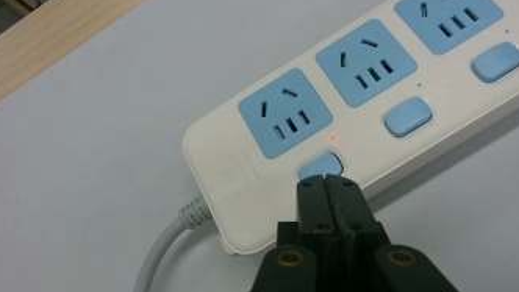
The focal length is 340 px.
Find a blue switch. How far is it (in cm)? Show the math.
Position in the image: (496, 63)
Edges: (476, 74), (518, 49)
Size in the image = √((518 − 476)² + (74 − 49)²) = 49 px
Real size ≈ 1.9 cm
Depth = focal length × real size ÷ size in the image = 340 × 1.9 ÷ 49 = 13.2 cm
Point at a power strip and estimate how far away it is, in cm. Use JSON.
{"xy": [449, 56], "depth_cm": 14.1}
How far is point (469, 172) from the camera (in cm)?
15.6
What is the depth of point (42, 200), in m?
0.21
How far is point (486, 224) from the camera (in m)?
0.15
